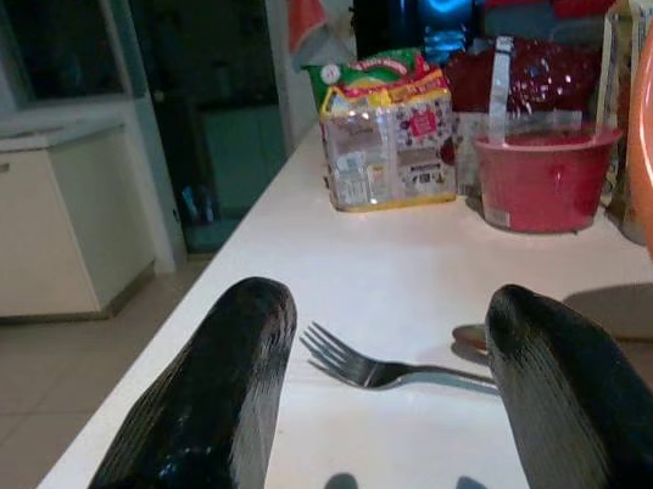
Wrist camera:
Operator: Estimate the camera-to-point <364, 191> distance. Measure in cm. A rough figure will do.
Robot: 56 cm
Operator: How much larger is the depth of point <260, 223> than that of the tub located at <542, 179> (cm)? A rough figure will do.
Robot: 14 cm
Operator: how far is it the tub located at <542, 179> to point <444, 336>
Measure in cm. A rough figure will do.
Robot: 20 cm
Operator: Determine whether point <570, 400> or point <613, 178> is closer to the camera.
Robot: point <570, 400>
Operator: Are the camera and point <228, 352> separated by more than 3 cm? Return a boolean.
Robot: true
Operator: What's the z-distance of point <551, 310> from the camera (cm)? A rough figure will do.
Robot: 8 cm
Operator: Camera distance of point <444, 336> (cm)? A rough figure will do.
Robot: 30 cm
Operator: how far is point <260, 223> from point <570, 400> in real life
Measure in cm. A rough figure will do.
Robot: 51 cm
